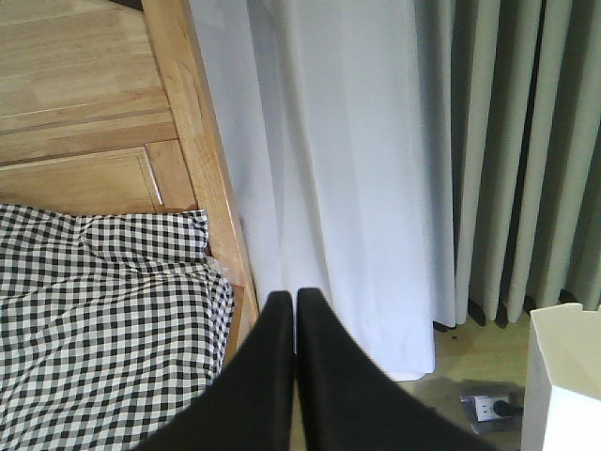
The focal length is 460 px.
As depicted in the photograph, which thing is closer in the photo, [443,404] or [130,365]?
[130,365]

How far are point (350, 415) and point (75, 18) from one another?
0.84 m

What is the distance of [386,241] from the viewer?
1.02 meters

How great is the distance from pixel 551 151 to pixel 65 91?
1060 millimetres

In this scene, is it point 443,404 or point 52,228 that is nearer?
point 52,228

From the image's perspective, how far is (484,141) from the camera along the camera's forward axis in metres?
1.06

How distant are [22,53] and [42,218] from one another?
0.29m

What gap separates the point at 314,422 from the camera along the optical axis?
0.08m

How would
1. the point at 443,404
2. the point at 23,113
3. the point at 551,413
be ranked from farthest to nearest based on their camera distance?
the point at 443,404, the point at 23,113, the point at 551,413

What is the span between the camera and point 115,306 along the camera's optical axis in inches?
29.49

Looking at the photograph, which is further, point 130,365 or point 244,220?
point 244,220

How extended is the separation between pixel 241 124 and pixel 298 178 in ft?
0.53

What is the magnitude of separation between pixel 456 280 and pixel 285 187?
55.9cm

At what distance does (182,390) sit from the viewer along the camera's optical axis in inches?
25.19

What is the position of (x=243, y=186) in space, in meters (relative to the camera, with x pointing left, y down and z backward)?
(0.101, -0.041, -1.001)

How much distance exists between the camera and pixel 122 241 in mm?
873

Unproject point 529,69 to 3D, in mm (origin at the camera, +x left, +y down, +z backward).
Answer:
(-490, -281, -972)

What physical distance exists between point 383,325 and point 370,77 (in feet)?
1.87

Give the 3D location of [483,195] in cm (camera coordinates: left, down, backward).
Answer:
(-47.9, -2.4, -117.2)

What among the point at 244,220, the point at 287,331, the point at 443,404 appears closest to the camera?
the point at 287,331

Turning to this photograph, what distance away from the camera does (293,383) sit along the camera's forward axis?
9.6 centimetres

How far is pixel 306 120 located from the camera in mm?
879

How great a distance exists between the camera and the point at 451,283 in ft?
4.04
